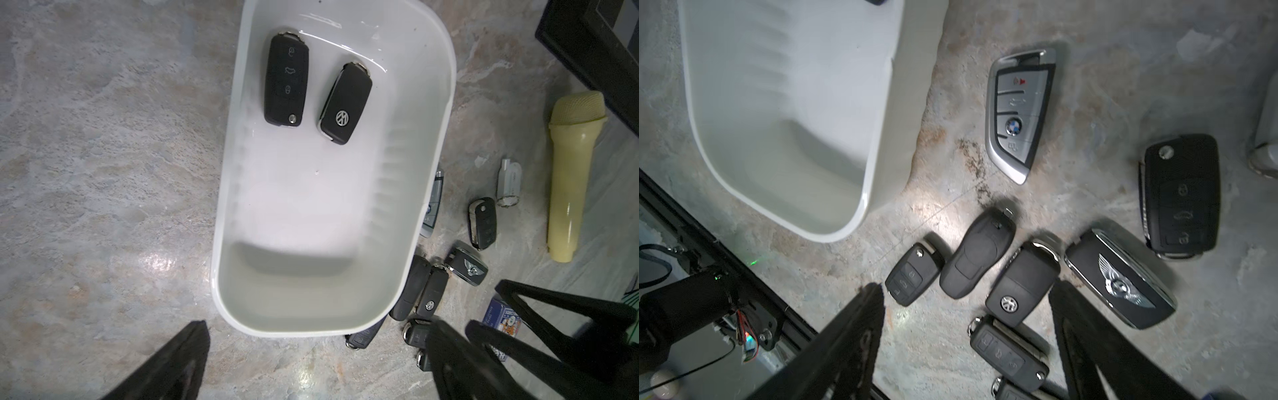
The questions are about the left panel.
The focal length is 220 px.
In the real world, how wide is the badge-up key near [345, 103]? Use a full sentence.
The badge-up key near [345, 103] has a width of 3.4 centimetres.
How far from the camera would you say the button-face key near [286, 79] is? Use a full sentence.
The depth at the button-face key near [286, 79] is 18.3 centimetres.
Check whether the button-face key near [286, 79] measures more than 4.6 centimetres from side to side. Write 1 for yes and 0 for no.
0
